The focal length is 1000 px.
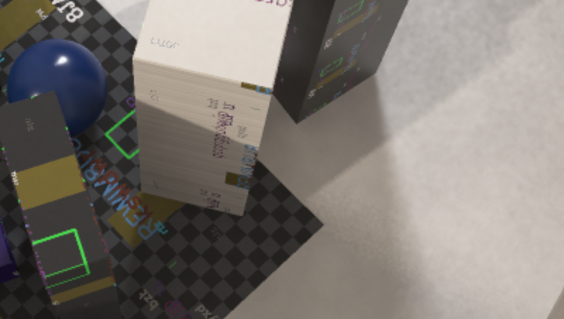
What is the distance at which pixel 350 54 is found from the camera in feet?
2.096

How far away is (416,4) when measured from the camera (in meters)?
0.742

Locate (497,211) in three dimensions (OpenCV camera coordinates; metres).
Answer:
(0.144, 0.034, 0.691)

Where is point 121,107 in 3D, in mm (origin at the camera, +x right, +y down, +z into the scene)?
(-111, -36, 687)

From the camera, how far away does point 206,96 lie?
1.651ft

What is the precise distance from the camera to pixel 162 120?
1.784 feet

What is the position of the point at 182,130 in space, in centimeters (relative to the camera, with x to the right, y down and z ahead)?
(-5.5, -1.6, 55.1)

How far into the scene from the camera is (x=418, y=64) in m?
0.724

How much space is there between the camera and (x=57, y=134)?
1.605 ft

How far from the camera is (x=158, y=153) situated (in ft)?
1.940

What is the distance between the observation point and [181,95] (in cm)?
50.8

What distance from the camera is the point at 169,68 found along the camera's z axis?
482mm
